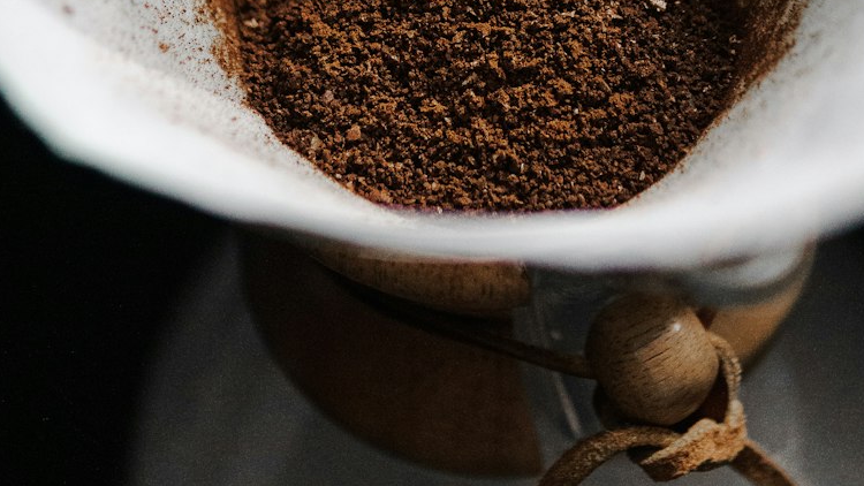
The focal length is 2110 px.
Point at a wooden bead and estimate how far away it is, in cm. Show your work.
Pixel: (652, 357)
Edge pixels: (607, 303), (695, 409)
Size in the image = sqrt((695 - 607)^2 + (409 - 303)^2) = 138 px
Physical size ≈ 2.0 cm
Distance from the camera = focal length * physical size / size in the image = 2110 * 2.0 / 138 = 30.6 cm
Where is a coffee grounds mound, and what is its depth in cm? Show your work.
Pixel: (486, 30)
Edge pixels: (240, 8), (740, 48)
Size in the image = sqrt((740 - 240)^2 + (48 - 8)^2) = 502 px
Physical size ≈ 7.5 cm
Distance from the camera = focal length * physical size / size in the image = 2110 * 7.5 / 502 = 31.5 cm
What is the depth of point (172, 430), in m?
0.394
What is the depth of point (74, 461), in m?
0.390
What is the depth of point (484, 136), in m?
0.304
